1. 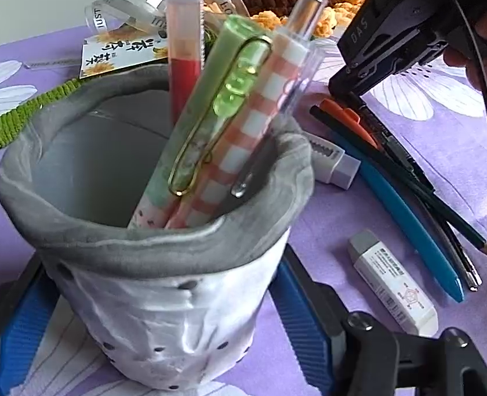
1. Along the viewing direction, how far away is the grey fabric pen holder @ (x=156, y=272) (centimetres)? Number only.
5.7
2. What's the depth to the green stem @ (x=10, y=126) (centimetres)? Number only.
21.1
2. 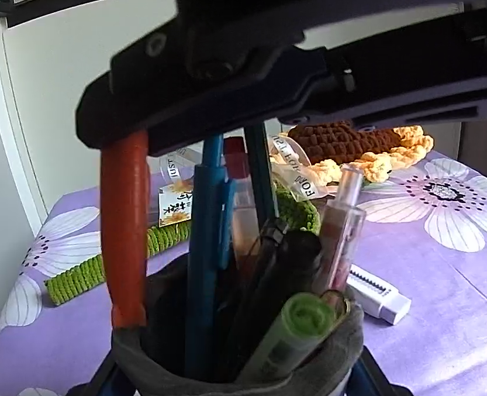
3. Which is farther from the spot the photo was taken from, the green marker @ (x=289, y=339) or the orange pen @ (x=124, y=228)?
orange pen
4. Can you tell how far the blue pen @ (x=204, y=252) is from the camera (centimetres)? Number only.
9.7
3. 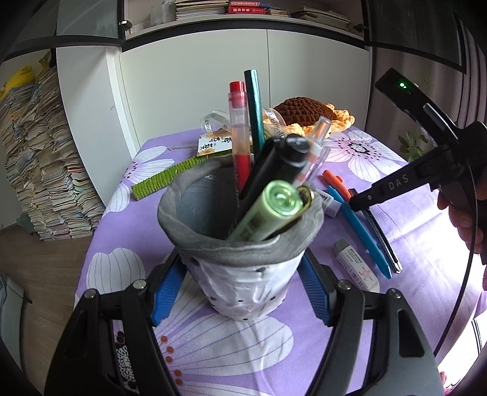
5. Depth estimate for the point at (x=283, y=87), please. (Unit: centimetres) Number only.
60.1
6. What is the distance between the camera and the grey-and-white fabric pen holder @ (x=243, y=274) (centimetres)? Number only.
6.6
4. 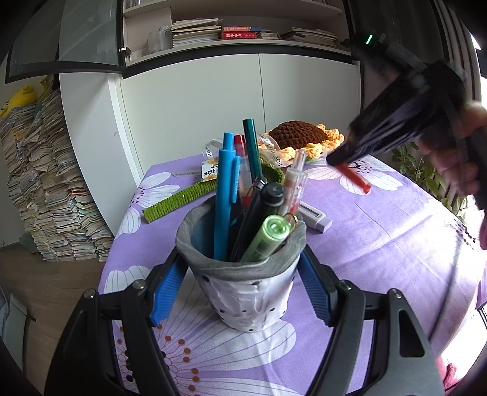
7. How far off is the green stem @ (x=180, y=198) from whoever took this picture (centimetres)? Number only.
28.4
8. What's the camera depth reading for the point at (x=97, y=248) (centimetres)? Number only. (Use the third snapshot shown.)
16.8
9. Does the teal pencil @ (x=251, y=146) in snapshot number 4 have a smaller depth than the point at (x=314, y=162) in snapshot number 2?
Yes
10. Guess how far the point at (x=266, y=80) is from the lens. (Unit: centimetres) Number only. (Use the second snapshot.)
8.2
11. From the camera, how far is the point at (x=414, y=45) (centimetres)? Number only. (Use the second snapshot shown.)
7.9
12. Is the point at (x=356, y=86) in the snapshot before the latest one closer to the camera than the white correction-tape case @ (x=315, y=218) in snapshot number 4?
No
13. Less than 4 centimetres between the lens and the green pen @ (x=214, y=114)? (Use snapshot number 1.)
No
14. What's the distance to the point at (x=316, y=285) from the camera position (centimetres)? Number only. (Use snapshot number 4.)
8.0
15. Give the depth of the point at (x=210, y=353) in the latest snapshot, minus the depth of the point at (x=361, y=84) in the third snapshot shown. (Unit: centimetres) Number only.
-51.3
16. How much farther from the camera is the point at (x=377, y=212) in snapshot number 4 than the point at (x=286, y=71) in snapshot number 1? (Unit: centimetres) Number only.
16.1
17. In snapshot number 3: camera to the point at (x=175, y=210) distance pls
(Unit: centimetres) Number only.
7.8
